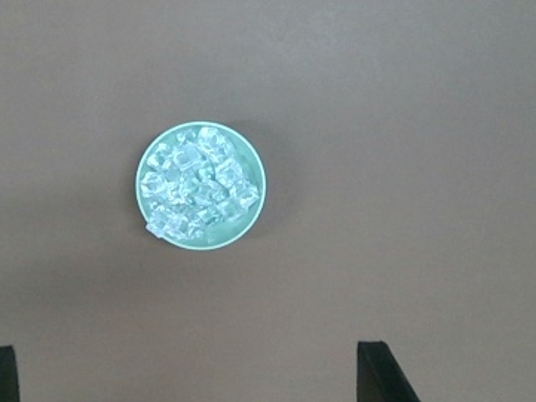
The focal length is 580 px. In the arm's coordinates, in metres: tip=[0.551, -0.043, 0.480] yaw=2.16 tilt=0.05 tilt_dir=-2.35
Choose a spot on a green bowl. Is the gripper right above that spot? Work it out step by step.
Green bowl: pixel (220, 235)
Spot straight below the gripper: (216, 170)
Gap right in the picture: about 0.004 m
Gap up in the picture: about -0.068 m
Picture right, in the arm's axes = (cos(yaw), sin(yaw)) = (cos(2.16), sin(2.16)) = (-0.556, 0.831)
Picture up, in the arm's axes = (-sin(yaw), cos(yaw)) = (-0.831, -0.556)
Move = gap right * picture right + gap up * picture up = 0.004 * (-0.556, 0.831) + (-0.068) * (-0.831, -0.556) = (0.054, 0.041) m
Goal = tip + move = (0.551, -0.043) + (0.054, 0.041) = (0.605, -0.002) m
Distance to move = sqrt(0.054^2 + 0.041^2) = 0.068 m
Lined up (within 0.02 m)? 0.068 >= 0.02, so no
